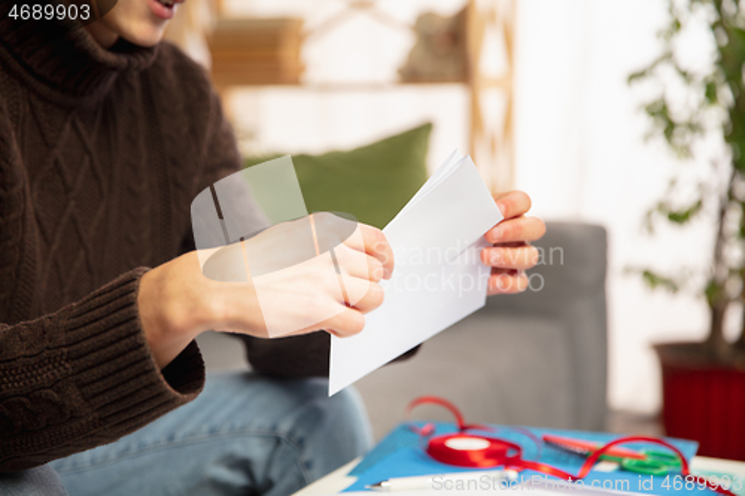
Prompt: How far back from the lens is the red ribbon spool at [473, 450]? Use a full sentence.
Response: From the viewpoint of this photo, the red ribbon spool at [473, 450] is 838 mm away.

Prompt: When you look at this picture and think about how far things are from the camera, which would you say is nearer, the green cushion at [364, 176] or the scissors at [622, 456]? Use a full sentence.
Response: Comparing the green cushion at [364, 176] and the scissors at [622, 456], the smaller distance from the camera belongs to the scissors.

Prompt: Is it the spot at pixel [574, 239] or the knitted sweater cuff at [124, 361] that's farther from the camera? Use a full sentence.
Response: For the spot at pixel [574, 239] versus the knitted sweater cuff at [124, 361], the deeper object is the spot at pixel [574, 239].

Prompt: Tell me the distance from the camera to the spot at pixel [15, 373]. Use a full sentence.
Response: In camera coordinates, the spot at pixel [15, 373] has a depth of 769 mm.

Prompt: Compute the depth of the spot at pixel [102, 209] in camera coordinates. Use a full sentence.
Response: The camera sees the spot at pixel [102, 209] at a depth of 1044 mm.

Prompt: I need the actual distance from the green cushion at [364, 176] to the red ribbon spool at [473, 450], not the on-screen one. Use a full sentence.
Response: Going straight from the green cushion at [364, 176] to the red ribbon spool at [473, 450] covers 877 mm.

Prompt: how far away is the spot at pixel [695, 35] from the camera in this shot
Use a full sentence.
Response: Relative to the camera, the spot at pixel [695, 35] sits at a depth of 2194 mm.

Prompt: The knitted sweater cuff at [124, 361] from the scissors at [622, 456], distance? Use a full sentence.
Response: The distance separating the knitted sweater cuff at [124, 361] and the scissors at [622, 456] is roughly 397 mm.

